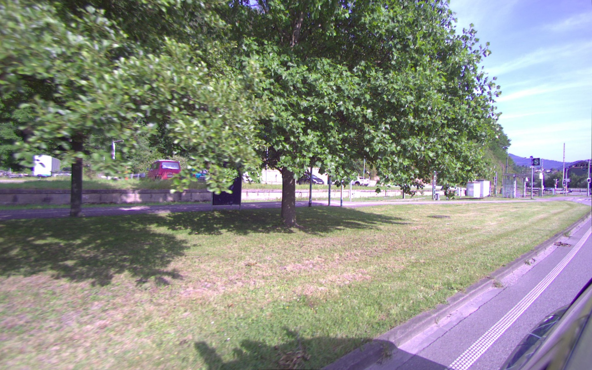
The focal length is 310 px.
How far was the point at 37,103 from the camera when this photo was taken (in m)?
2.32

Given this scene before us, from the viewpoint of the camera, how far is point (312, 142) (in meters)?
6.98

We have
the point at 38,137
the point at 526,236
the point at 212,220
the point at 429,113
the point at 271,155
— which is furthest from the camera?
the point at 271,155

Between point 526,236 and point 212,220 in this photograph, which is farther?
point 212,220

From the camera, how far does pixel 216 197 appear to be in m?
12.9

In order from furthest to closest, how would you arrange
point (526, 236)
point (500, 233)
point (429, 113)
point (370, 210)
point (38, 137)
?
1. point (370, 210)
2. point (500, 233)
3. point (526, 236)
4. point (429, 113)
5. point (38, 137)

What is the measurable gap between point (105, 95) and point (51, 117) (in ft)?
1.58

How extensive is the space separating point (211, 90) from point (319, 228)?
25.1 feet

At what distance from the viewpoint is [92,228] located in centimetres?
901

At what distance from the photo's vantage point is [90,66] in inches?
98.3

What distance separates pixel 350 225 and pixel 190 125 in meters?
8.79

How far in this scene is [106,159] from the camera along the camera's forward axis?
242cm

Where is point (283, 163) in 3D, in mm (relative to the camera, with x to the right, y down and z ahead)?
(-192, -400, 7031)

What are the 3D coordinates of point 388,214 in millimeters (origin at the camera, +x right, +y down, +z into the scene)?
(4623, 1521, 14650)

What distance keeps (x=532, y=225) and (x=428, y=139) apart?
22.2ft

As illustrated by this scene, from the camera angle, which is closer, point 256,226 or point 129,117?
point 129,117

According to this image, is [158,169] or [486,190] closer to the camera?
[158,169]

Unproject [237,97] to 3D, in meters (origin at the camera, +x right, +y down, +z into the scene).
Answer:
(-0.55, -0.83, 3.13)

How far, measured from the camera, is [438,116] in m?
8.25

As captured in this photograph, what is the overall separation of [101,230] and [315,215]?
8110 mm

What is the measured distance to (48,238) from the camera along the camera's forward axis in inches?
306

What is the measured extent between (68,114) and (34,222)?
29.5 ft

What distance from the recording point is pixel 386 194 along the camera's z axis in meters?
39.7
